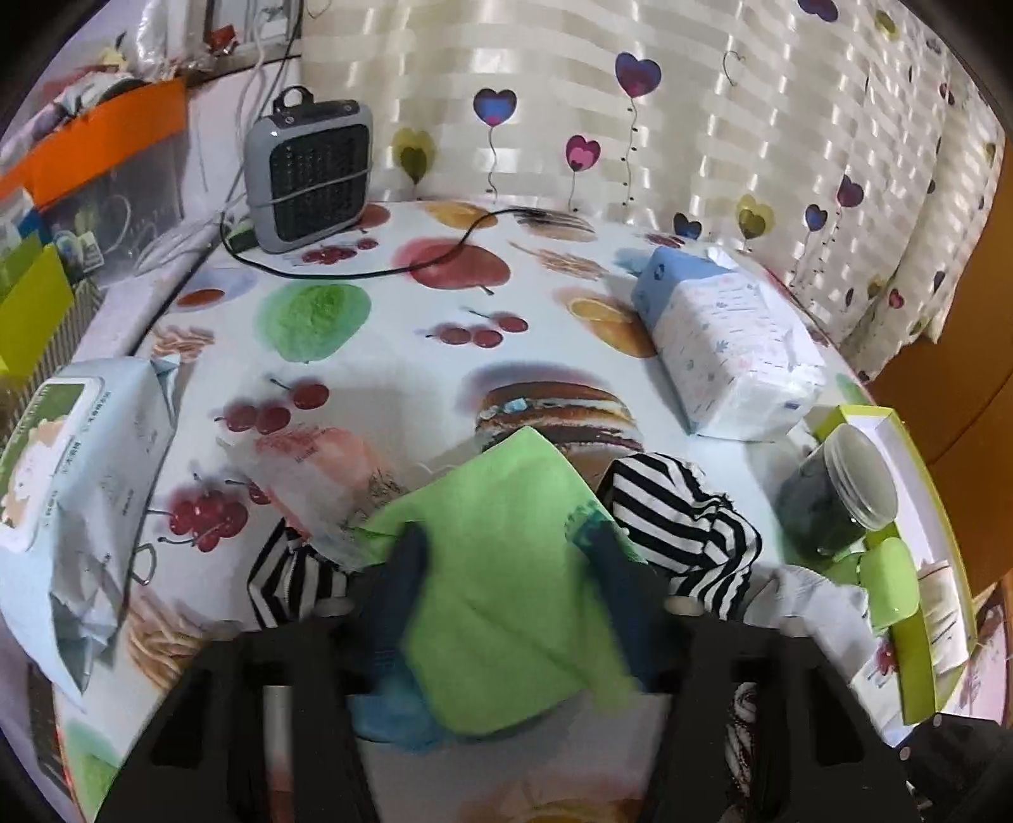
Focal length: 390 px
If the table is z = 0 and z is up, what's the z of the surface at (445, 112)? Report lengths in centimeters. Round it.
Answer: 11
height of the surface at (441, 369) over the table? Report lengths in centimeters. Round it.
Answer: 0
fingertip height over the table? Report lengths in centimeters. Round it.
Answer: 3
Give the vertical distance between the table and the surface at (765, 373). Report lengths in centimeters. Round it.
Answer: 6
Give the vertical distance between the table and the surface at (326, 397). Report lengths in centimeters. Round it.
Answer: 0
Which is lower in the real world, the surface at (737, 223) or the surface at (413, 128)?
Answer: surface at (737, 223)
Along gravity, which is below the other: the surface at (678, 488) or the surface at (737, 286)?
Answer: surface at (678, 488)
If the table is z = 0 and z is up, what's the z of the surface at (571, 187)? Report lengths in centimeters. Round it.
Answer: 3
